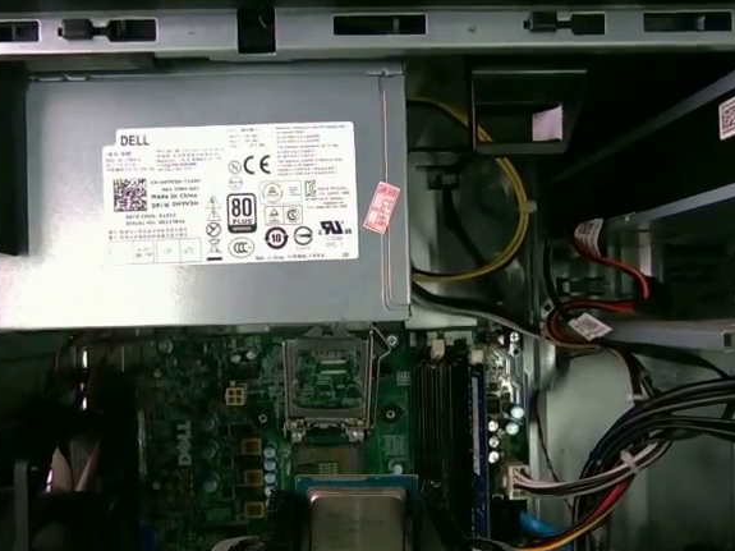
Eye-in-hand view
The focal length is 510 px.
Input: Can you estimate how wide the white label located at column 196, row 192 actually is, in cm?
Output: 4 centimeters
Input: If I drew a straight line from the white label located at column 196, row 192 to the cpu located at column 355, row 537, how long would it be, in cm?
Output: 12 centimeters
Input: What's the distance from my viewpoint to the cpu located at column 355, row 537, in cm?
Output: 15 centimeters
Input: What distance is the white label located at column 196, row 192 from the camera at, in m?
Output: 0.15 meters
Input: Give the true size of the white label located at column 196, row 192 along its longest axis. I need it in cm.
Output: 8 centimeters
